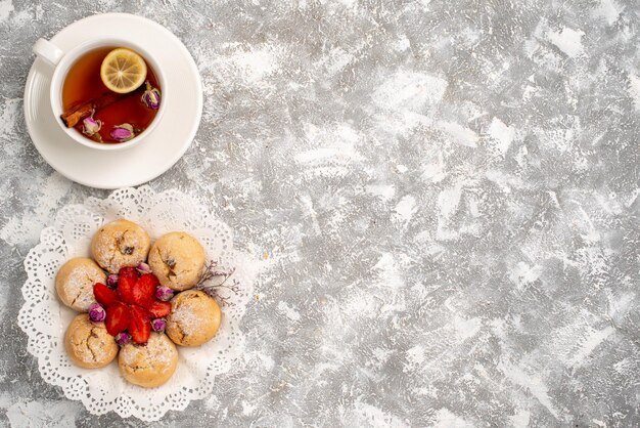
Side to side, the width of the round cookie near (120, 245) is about 5 centimeters.
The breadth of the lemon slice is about 4 centimeters.
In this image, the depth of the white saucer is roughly 87 centimeters.
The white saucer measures 15 centimeters across.
